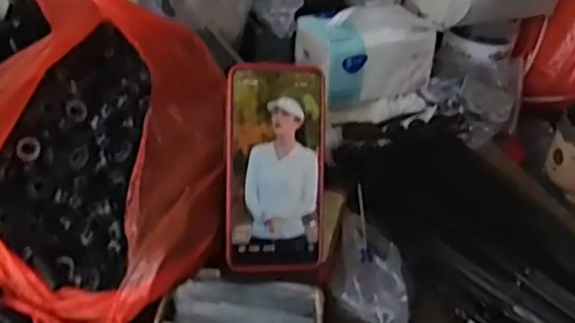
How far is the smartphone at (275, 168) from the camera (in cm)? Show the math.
Edge pixels: (275, 63), (275, 273)
True size parallel to the image plane ≈ 16.7 cm
Size in the image = 273 - 63 = 210 px
Focal length ≈ 670 px
Depth = focal length * true size / size in the image = 670 * 16.7 / 210 = 53.3 cm
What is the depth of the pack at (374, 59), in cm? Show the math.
Edge pixels: (294, 56), (434, 56)
True size parallel to the image plane ≈ 16.5 cm
Size in the image = 434 - 294 = 140 px
Depth = focal length * true size / size in the image = 670 * 16.5 / 140 = 79.0 cm
